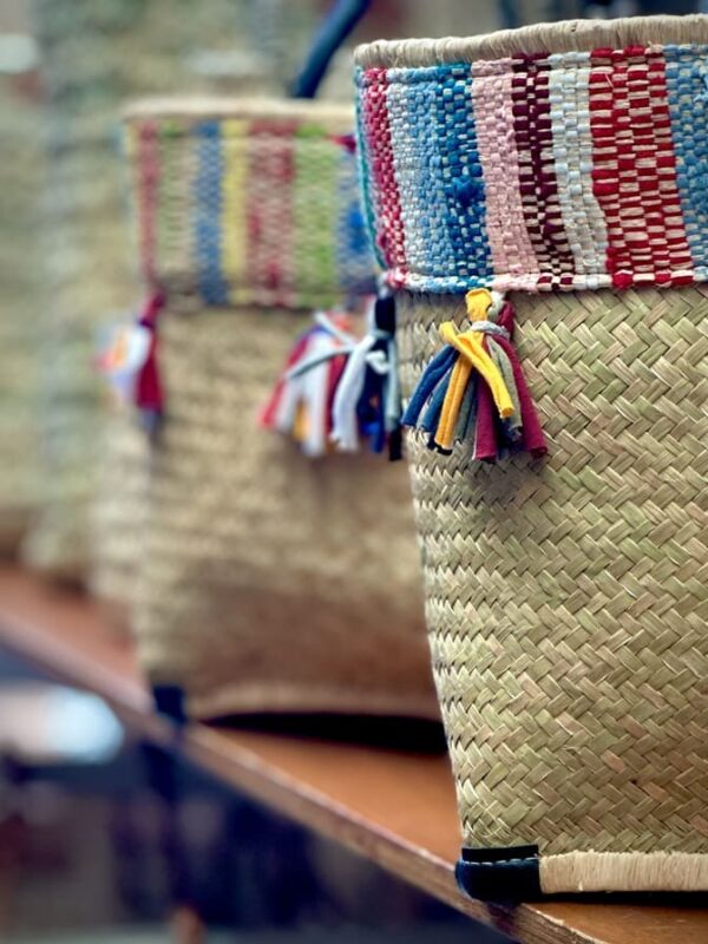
The woven straw basket at (231, 483) is at a depth of 1.4 m.
The camera sees the multicolored tassel at (478, 387) at a depth of 1.0 m.
Looking at pixel (543, 537) and pixel (102, 248), what sits nearer the lens is pixel (543, 537).
